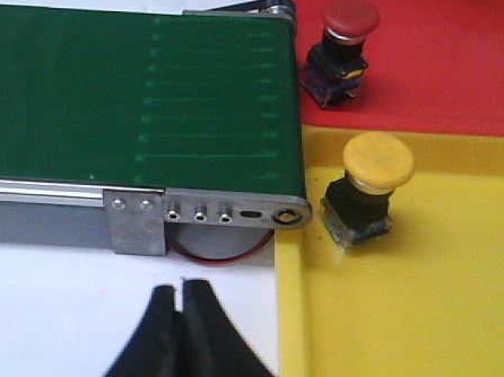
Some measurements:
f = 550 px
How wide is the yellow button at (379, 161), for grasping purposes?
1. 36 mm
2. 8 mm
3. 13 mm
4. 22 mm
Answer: 1.
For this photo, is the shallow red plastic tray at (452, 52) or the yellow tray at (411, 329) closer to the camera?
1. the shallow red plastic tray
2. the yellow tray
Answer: 2.
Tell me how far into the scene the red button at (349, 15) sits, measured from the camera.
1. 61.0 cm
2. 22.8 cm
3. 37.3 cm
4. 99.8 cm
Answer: 3.
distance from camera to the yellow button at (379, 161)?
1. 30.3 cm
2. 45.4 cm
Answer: 1.
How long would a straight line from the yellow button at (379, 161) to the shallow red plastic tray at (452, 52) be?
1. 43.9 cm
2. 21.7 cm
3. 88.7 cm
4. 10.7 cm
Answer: 2.
